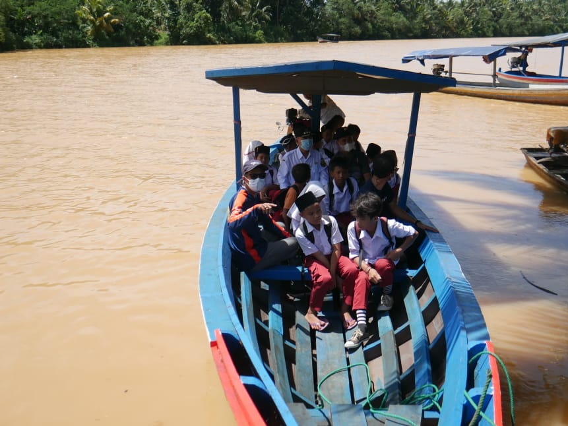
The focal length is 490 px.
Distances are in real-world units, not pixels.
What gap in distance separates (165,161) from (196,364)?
5386mm

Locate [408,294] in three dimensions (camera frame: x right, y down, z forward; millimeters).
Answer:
(833, 547, 3235)

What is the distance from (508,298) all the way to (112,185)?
5.41 metres

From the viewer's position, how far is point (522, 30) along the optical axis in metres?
54.8

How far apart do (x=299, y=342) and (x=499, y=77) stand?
15.7m

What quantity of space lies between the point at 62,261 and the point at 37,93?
11311 millimetres

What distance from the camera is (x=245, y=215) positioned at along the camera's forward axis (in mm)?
3178

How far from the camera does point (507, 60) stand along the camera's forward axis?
17.2m

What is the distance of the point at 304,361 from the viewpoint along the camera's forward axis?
2.83m

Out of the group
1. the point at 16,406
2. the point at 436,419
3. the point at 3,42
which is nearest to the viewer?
the point at 436,419

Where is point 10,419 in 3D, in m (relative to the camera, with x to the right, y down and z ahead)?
(-1.68, 1.27, 3.08)

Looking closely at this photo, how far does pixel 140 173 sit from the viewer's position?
7677 millimetres

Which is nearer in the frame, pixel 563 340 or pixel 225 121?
pixel 563 340

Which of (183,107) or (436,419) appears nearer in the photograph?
(436,419)

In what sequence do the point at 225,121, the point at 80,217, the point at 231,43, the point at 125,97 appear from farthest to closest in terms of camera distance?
1. the point at 231,43
2. the point at 125,97
3. the point at 225,121
4. the point at 80,217

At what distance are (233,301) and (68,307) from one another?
2.10 meters

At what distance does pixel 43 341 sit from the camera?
3.77 m

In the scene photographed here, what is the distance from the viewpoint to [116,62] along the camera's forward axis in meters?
22.6

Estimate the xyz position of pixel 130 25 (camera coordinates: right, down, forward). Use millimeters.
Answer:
(-9796, -11989, 31561)

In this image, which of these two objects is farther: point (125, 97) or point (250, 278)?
point (125, 97)

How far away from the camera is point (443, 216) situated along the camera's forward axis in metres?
6.34

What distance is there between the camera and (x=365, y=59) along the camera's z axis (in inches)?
1016

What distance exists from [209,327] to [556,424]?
2194mm
